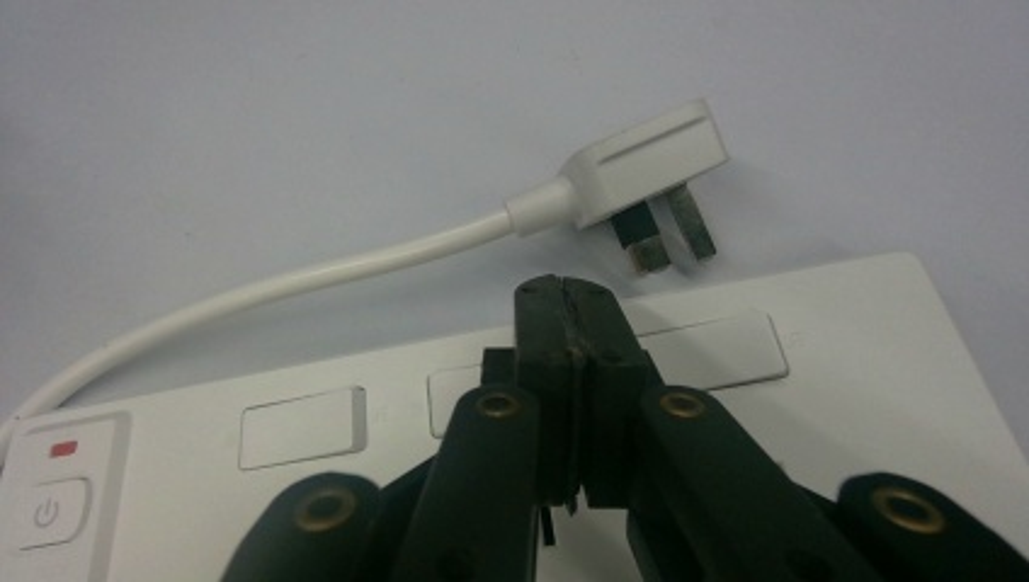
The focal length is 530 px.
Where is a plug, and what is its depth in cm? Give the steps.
Location: (637, 166)
Edges: (599, 140), (653, 271)
Span in the image = sqrt((653 - 599)^2 + (271 - 140)^2) = 142 px
Real span: about 3.4 cm
Depth = focal length * real span / span in the image = 530 * 3.4 / 142 = 12.7 cm
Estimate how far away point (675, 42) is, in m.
0.172
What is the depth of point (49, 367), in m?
0.164
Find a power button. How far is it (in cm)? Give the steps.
Location: (54, 505)
Edges: (49, 483), (58, 543)
Span in the image = sqrt((58 - 49)^2 + (543 - 483)^2) = 61 px
Real span: about 1.4 cm
Depth = focal length * real span / span in the image = 530 * 1.4 / 61 = 12.2 cm
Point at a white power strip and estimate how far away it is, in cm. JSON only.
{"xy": [144, 478], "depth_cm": 11.7}
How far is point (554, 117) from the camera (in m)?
0.168
